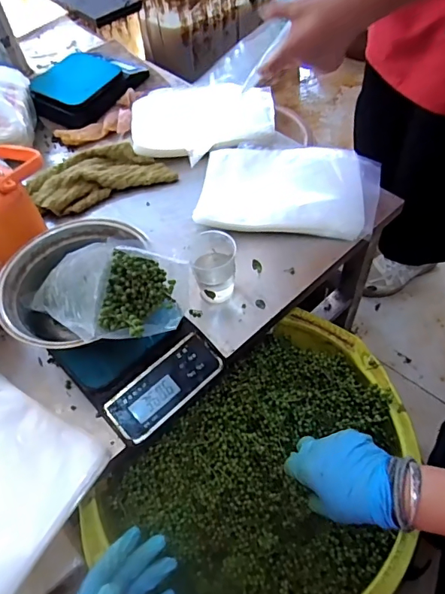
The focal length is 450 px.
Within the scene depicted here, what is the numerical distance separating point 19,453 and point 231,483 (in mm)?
247

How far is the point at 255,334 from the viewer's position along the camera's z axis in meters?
0.61

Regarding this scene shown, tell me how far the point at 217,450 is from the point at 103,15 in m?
1.13

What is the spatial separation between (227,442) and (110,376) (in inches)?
6.24

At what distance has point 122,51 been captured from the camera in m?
1.06

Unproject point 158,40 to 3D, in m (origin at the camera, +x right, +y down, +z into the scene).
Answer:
(-0.213, -0.847, 1.503)

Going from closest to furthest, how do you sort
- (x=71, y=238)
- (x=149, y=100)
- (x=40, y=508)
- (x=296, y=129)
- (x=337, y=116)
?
(x=40, y=508) < (x=71, y=238) < (x=149, y=100) < (x=296, y=129) < (x=337, y=116)

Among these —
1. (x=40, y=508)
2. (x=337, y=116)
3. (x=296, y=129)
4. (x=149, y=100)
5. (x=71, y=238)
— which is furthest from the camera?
(x=337, y=116)

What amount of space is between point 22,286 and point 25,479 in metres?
0.23

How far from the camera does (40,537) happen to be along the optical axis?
47.6 cm

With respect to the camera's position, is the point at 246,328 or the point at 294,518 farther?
the point at 246,328

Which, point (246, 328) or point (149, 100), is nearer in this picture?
point (246, 328)

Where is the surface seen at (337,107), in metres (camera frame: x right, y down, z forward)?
(0.394, -0.653, 1.563)

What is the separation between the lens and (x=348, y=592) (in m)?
0.48

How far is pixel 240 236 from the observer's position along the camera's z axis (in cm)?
68.7

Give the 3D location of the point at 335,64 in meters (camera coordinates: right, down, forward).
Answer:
(0.143, -0.293, 0.572)

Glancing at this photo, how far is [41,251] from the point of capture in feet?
1.94

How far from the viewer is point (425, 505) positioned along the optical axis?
1.304 ft

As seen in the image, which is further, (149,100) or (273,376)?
(149,100)

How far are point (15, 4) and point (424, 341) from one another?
1.71 metres

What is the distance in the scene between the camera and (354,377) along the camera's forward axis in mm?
614

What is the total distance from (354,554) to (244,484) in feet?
0.46

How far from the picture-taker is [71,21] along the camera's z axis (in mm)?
1107
